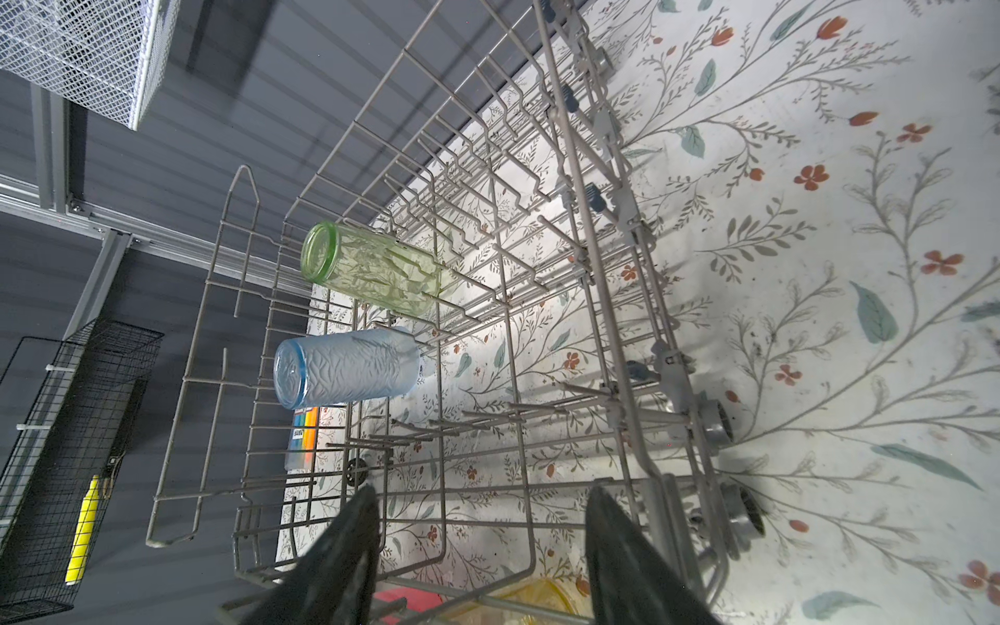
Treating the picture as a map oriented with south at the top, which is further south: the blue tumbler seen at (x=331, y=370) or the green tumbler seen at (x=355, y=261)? The green tumbler
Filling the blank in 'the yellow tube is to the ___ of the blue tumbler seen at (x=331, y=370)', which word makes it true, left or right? Left
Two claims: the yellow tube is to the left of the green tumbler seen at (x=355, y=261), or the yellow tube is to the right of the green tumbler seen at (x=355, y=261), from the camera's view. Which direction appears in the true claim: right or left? Left
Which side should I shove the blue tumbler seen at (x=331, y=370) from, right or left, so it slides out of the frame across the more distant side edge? Left
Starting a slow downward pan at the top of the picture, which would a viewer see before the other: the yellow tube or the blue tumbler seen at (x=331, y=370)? The blue tumbler
